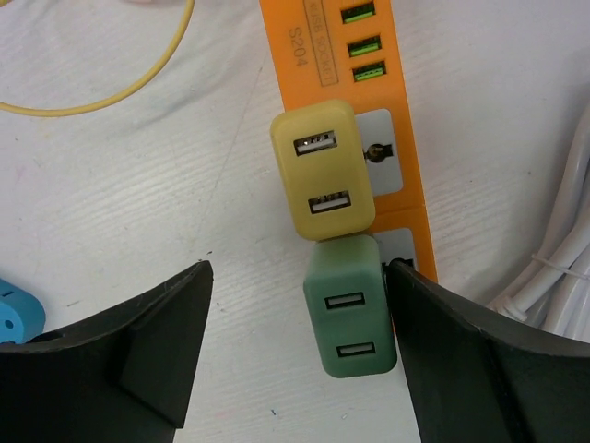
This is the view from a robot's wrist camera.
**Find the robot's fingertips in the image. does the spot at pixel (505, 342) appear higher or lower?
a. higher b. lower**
b

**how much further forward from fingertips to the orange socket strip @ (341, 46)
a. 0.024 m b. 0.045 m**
b

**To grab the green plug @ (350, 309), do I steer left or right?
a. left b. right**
b

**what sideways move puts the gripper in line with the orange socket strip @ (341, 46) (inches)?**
0.6 in right

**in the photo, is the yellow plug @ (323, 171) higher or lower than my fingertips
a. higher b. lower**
a

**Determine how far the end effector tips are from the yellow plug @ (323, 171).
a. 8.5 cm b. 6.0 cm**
b

